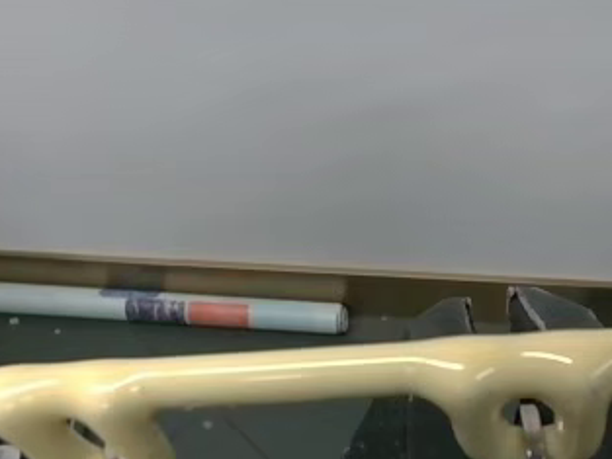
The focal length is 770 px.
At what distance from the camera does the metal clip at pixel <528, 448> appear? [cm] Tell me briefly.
6.3 cm, roughly.
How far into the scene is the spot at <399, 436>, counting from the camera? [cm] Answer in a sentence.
It's 6.8 cm away.
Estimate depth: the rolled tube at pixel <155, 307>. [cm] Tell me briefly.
Roughly 115.4 cm.
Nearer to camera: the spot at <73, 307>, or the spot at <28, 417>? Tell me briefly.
The spot at <28, 417>, it seems.
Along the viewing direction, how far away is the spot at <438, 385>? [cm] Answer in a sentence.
It's 6.3 cm away.
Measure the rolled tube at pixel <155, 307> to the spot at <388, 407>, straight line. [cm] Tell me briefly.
roughly 110.9 cm
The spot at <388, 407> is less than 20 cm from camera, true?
Yes.
